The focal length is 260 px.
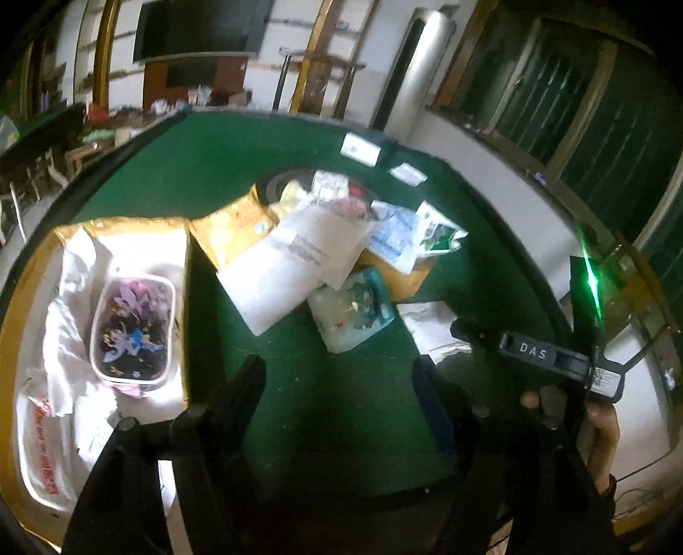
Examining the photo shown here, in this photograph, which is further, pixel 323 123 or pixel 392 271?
pixel 323 123

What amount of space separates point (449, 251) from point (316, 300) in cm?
13.1

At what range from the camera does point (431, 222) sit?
24.2 centimetres

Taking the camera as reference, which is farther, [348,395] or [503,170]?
[503,170]

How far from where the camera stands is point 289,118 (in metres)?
0.601

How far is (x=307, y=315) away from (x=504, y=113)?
1.849 meters

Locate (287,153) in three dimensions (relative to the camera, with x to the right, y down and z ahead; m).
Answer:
(-0.092, -0.244, 0.432)

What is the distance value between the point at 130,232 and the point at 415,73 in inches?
83.32

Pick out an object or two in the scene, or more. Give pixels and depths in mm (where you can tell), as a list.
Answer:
- teal printed pack (354, 307): 221 mm
- cardboard box (182, 293)
- cartoon-print pouch (132, 324)
- green table (342, 427): 169 mm
- white mailer (295, 264): 205 mm

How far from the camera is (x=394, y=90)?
1621mm

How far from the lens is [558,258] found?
846 mm

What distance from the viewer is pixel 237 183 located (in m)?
0.326

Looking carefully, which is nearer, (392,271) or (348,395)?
(348,395)

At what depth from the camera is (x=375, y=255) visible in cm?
23.2

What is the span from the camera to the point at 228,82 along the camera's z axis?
1887 mm

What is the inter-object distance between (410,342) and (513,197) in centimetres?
131.3

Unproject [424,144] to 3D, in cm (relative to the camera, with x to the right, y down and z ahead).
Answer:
(69.7, -114.1, 181.5)

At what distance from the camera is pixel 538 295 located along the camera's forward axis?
0.388 meters
